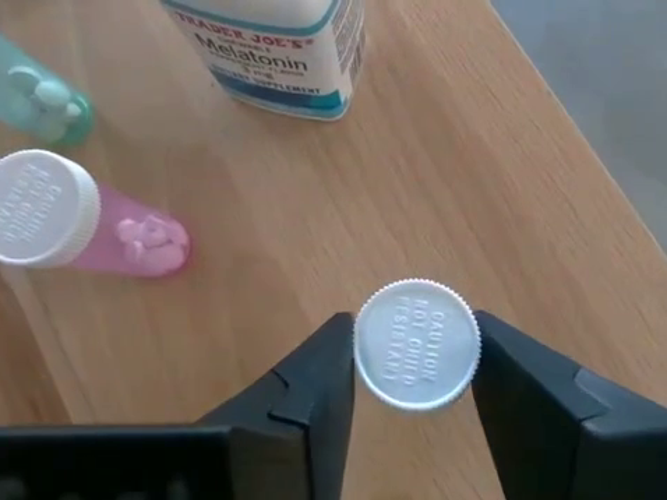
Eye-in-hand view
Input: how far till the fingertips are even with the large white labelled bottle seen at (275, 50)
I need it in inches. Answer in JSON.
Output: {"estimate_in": 1.4}
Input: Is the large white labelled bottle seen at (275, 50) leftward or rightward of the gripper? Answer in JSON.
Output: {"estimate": "left"}
